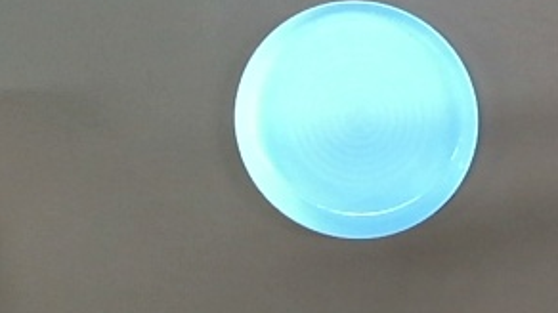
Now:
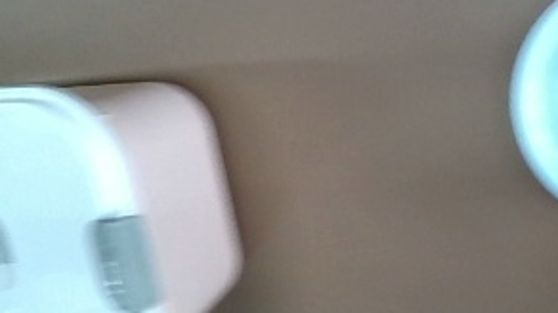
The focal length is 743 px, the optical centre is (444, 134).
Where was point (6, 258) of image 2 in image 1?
out of view
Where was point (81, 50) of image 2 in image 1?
out of view
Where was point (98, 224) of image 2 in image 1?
out of view
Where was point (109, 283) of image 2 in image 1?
out of view
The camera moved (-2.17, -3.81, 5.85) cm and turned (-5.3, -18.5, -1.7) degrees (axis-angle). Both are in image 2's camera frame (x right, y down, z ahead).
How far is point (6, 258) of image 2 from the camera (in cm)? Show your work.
Match in image 1: out of view, so can't triangulate
Depth ≈ 51.4 cm
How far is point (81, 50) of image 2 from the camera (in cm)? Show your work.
Match in image 1: out of view, so can't triangulate
Depth ≈ 63.4 cm
